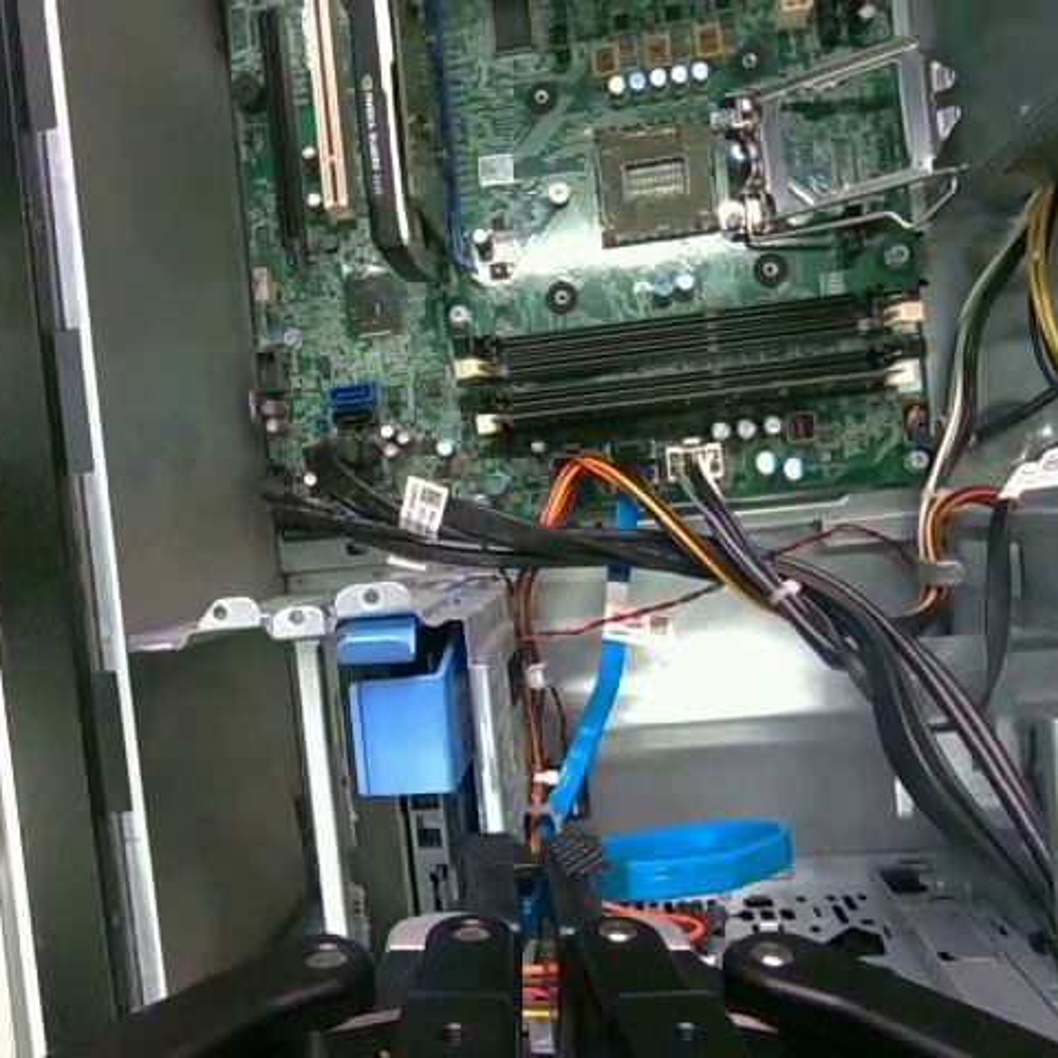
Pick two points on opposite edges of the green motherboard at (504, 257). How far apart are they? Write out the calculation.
Actual size ≈ 24.6 cm
Edges: (250, 257), (918, 257)
Size in the image = 918 − 250 = 668 px
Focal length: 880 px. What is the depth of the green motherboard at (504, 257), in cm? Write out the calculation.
Depth = focal length × actual size ÷ size in the image = 880 × 24.6 ÷ 668 = 32.4 cm
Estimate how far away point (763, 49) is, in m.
0.309
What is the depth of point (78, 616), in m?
0.191
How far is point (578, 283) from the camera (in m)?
0.323
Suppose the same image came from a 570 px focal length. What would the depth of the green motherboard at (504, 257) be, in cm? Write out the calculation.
Depth = focal length × actual size ÷ size in the image = 570 × 24.6 ÷ 668 = 21.0 cm
